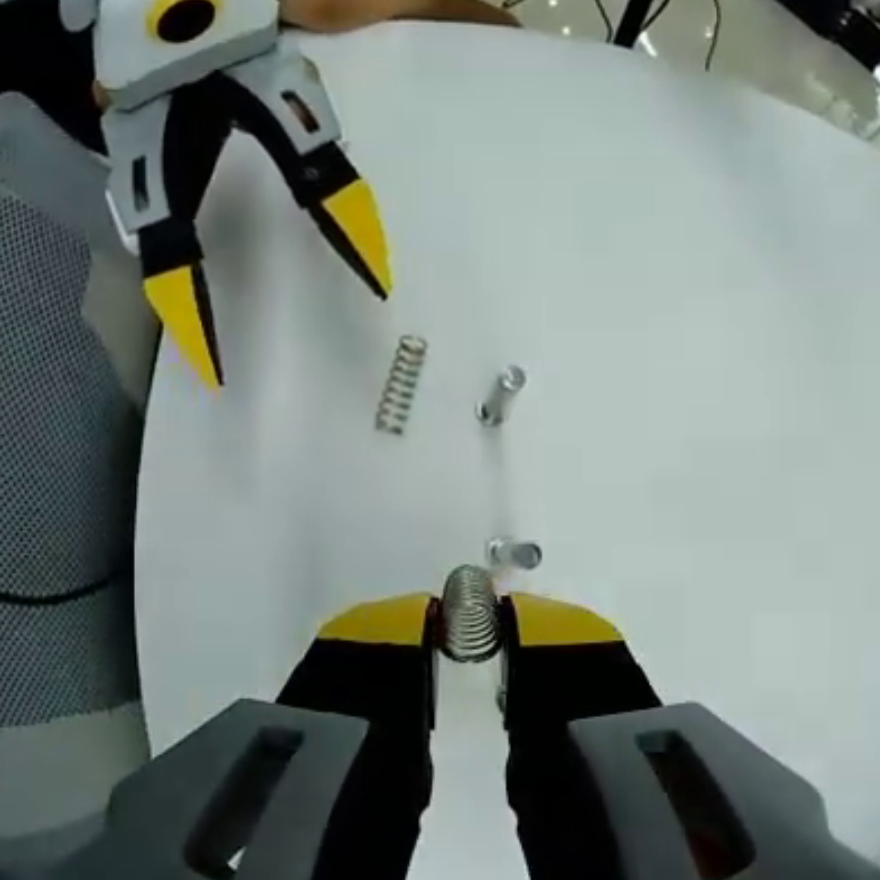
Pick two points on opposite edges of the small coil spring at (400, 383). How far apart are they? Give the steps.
Actual size ≈ 5.3 cm
Edge pixels: (387, 431), (414, 336)
Apparent size = √((414 - 387)² + (431 - 336)²) = 99 px
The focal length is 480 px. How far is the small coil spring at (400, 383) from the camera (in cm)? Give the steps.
Depth = focal length × actual size / apparent size = 480 × 5.3 / 99 = 25.7 cm
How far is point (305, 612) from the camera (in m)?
0.213
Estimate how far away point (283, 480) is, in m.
0.234
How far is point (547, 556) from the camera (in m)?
0.231
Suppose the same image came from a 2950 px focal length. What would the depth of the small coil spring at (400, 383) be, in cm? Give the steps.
Depth = focal length × actual size / apparent size = 2950 × 5.3 / 99 = 157.9 cm
